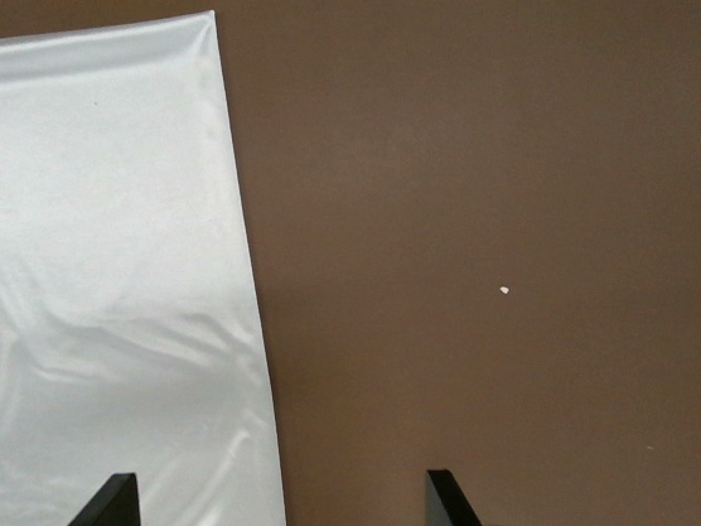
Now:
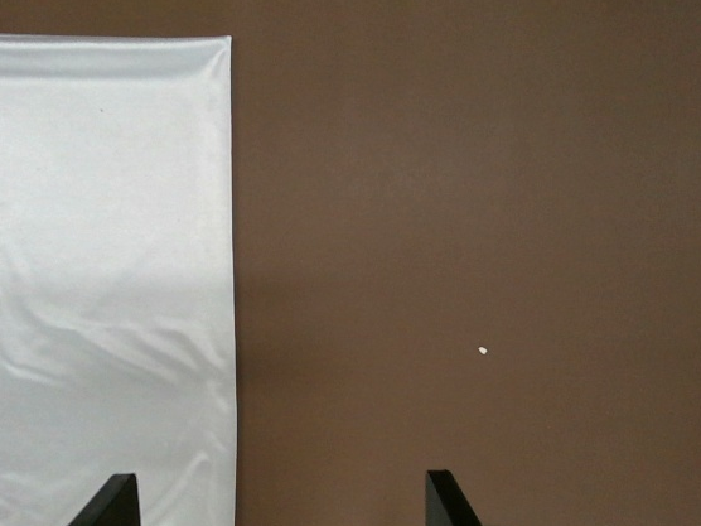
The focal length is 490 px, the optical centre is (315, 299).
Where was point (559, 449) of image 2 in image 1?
[592, 377]
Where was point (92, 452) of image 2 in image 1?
[134, 445]
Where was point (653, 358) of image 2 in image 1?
[673, 274]
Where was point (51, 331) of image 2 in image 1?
[76, 331]
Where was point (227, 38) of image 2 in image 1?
[210, 13]
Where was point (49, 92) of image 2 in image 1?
[41, 92]
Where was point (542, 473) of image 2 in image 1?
[579, 403]
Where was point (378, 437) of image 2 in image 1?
[413, 390]
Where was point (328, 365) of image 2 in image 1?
[354, 325]
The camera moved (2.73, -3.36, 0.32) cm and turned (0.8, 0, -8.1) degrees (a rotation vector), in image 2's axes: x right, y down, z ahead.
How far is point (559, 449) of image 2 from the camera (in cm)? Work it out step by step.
Same point in image 1: (592, 377)
Lens distortion: small
With the camera's turn undone = (592, 377) rotated by (-0.8, 0, 8.1) degrees = (579, 422)
Shift in y = 422 - 449 = -27 px
Pixels from centre = 422 - 299 = 123 px
Depth = (focal length * move down - pixels from centre * move ahead) / shift = (490 * (-3.36) - 123 * 0.32) / (-27) = (-1646.4 - 39.36) / (-27) = -1685.76 / (-27) = 62.4 cm
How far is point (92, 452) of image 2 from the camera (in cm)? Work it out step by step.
Same point in image 1: (134, 445)
Lens distortion: small
With the camera's turn undone = (134, 445) rotated by (-0.8, 0, 8.1) degrees = (114, 425)
Shift in y = 425 - 452 = -27 px
Pixels from centre = 425 - 299 = 126 px
Depth = (focal length * move down - pixels from centre * move ahead) / shift = (490 * (-3.36) - 126 * 0.32) / (-27) = (-1646.4 - 40.32) / (-27) = -1686.72 / (-27) = 62.5 cm
